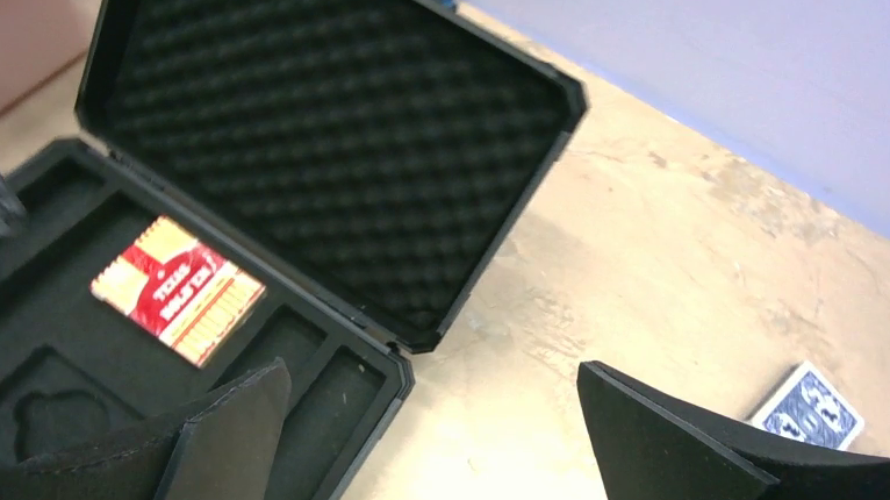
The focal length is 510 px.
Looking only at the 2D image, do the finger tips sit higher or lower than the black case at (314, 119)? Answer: lower
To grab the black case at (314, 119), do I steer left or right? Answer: left
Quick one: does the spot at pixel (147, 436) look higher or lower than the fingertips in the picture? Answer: lower
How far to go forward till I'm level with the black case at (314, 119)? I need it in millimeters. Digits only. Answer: 243
